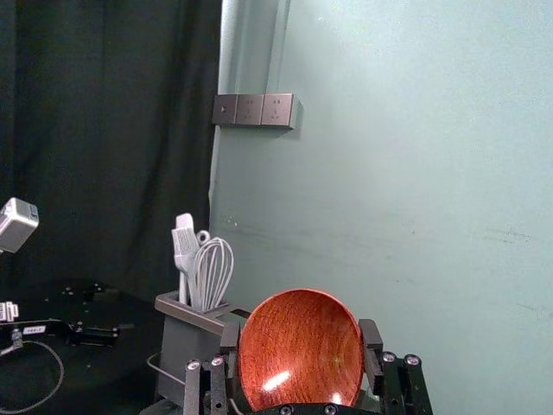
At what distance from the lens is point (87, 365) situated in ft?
1.705

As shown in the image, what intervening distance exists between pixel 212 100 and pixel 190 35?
0.188m

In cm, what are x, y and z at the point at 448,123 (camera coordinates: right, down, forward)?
(38.8, -19.2, 76.2)

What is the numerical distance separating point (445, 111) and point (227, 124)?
586 mm

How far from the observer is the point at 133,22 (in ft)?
2.797

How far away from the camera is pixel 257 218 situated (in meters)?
0.996

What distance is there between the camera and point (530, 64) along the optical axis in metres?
0.691

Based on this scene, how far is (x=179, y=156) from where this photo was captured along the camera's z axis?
3.255ft

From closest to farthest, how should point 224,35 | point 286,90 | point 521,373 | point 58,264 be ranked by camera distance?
point 521,373 < point 58,264 < point 286,90 < point 224,35

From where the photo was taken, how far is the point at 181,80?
966 millimetres

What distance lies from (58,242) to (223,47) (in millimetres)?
712

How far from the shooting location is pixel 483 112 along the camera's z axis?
0.728m

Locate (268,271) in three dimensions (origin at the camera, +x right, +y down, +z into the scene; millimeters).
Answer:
(-22, 183, 980)

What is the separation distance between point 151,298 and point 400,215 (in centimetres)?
75.0

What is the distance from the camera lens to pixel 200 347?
38.2 centimetres

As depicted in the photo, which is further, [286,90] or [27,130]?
[286,90]

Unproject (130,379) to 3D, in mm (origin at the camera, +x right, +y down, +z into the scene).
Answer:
(-216, 254, 502)

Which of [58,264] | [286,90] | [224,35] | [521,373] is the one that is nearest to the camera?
[521,373]

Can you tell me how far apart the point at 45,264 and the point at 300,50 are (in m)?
0.851

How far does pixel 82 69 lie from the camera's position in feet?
2.592

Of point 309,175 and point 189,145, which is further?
point 189,145

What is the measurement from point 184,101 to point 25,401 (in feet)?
2.573

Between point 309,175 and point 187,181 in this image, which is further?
point 187,181
